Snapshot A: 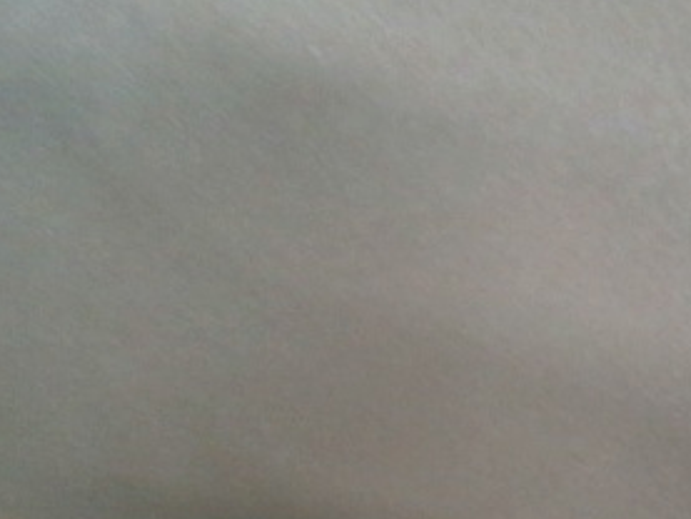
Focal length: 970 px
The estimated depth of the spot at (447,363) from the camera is 16.0 centimetres.
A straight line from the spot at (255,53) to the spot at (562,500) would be 8.8 centimetres long.
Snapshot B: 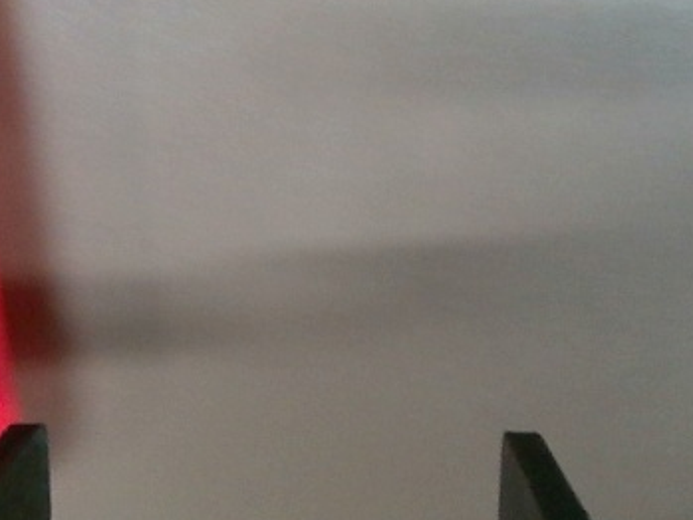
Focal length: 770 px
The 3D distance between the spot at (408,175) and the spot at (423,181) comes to 0.6 centimetres.
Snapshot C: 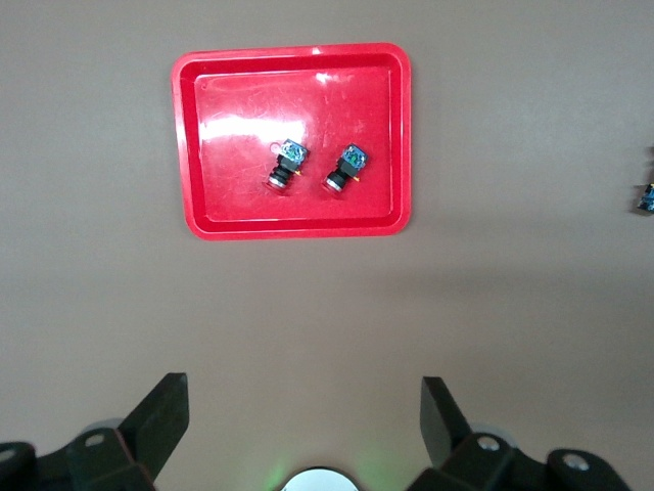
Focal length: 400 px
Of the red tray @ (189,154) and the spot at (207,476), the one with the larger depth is the spot at (207,476).
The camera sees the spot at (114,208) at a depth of 61.3 centimetres.
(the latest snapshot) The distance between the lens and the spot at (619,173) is 58.8 centimetres.
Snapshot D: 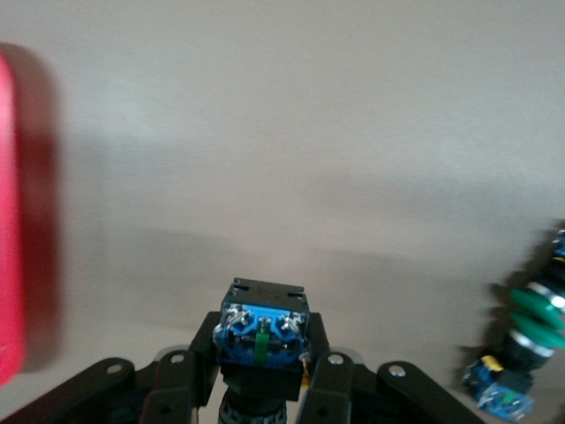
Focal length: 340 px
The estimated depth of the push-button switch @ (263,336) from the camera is 12.6 centimetres.
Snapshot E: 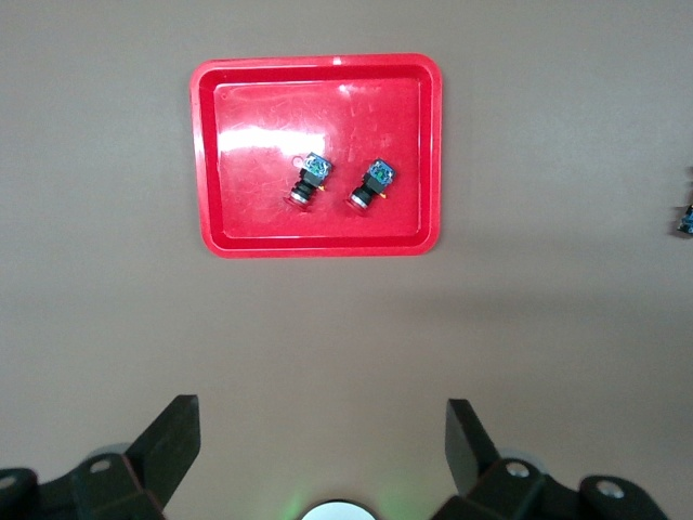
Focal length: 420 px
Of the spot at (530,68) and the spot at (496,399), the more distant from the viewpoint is the spot at (496,399).
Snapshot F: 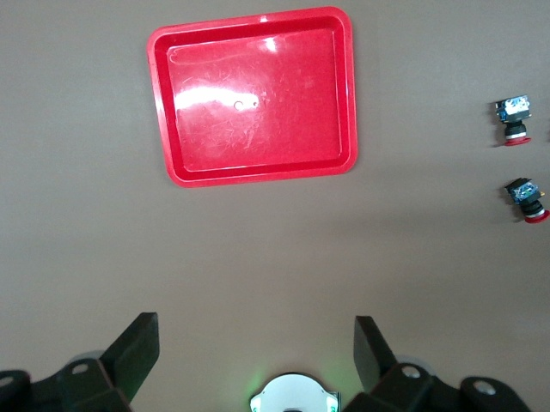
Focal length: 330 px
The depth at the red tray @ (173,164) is 58.6 centimetres.
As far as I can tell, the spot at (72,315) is 69.0 centimetres from the camera.
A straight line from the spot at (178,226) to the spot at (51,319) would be 35.2 centimetres long.
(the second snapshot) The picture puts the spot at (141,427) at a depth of 29.8 centimetres.
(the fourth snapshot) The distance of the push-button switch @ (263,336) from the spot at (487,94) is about 23.4 centimetres.
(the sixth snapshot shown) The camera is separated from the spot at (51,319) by 69.4 centimetres.
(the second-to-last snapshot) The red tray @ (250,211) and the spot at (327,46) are 25.0 centimetres apart.
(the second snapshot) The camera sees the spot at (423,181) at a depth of 27.8 centimetres.
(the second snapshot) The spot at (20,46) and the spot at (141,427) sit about 14.7 centimetres from each other.
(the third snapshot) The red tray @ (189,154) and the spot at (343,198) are 23.5 centimetres apart.
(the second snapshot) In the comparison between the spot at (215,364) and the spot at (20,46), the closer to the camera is the spot at (20,46).
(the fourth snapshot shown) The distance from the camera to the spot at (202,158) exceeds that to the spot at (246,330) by 13.0 centimetres.
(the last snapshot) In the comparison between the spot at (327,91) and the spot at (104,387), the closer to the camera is the spot at (104,387).
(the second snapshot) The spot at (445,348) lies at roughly 30.0 centimetres from the camera.
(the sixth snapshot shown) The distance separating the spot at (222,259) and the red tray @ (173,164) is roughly 20.3 centimetres.
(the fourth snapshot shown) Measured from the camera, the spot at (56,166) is 25.9 centimetres away.
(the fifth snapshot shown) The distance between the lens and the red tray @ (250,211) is 60.9 centimetres.
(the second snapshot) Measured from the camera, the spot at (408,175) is 27.7 centimetres away.
